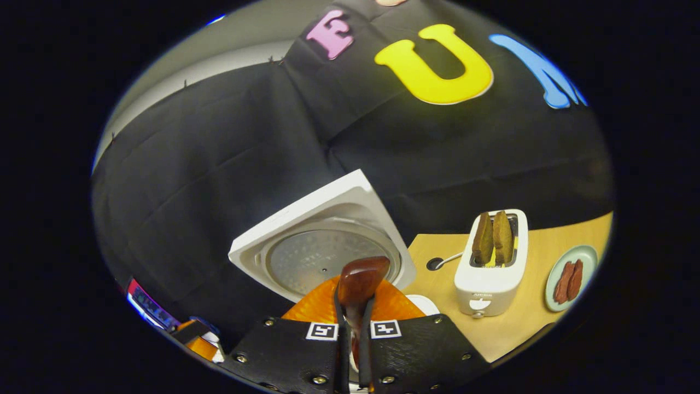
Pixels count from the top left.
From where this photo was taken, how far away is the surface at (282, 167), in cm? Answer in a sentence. The surface at (282, 167) appears at a camera distance of 72.4 cm.
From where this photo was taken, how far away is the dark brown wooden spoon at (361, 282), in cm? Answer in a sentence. The dark brown wooden spoon at (361, 282) appears at a camera distance of 8.8 cm.
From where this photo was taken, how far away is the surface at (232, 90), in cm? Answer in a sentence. The surface at (232, 90) appears at a camera distance of 62.4 cm.
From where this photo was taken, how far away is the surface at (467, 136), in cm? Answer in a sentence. The surface at (467, 136) appears at a camera distance of 37.7 cm.
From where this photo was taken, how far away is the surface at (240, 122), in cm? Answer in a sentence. The surface at (240, 122) appears at a camera distance of 69.2 cm.
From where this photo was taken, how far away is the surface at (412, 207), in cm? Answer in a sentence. The surface at (412, 207) appears at a camera distance of 57.8 cm.
